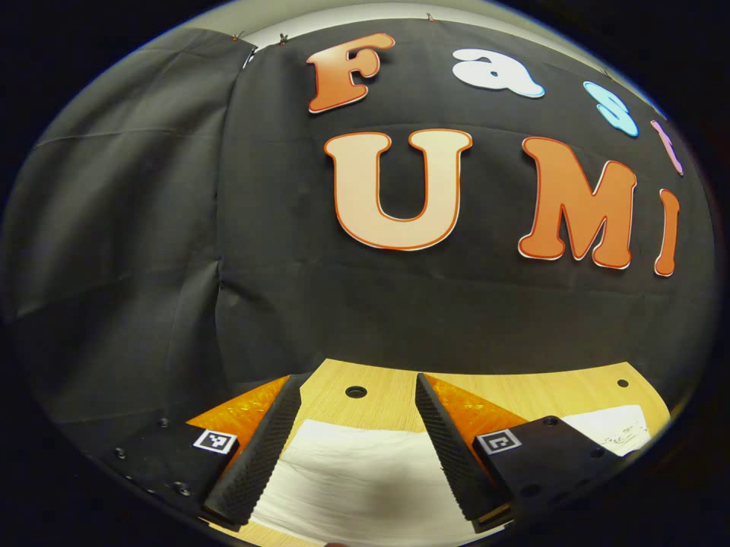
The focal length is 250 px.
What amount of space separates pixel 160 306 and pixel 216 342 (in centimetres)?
20.7

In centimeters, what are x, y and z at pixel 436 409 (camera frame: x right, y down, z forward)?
(3.5, 7.3, 9.6)

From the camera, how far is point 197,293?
0.53 m

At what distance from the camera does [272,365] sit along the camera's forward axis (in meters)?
0.68

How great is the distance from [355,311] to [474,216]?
420 millimetres

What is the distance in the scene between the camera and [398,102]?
51.3 centimetres

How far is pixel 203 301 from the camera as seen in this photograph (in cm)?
54.6

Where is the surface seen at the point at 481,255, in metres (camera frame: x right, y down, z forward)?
(0.281, -0.050, 0.538)

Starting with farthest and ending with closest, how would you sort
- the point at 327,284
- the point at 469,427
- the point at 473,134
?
the point at 327,284 > the point at 473,134 > the point at 469,427

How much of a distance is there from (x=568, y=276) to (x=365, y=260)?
0.55 m

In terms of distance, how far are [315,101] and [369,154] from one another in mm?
319

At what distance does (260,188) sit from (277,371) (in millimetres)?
634

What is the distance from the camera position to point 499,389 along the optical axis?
17.93 inches

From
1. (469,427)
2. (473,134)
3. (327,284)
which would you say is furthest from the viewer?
(327,284)

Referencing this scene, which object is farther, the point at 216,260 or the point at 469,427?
the point at 216,260

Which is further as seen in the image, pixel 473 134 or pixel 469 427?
pixel 473 134

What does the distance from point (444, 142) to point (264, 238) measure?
21.55 inches

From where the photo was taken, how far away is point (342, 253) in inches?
25.26

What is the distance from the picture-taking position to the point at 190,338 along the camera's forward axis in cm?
51.1

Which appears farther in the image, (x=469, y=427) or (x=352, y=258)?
(x=352, y=258)

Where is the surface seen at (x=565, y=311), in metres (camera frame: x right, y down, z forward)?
(0.543, 0.111, 0.485)

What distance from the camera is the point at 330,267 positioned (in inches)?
25.95

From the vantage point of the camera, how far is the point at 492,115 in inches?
17.46
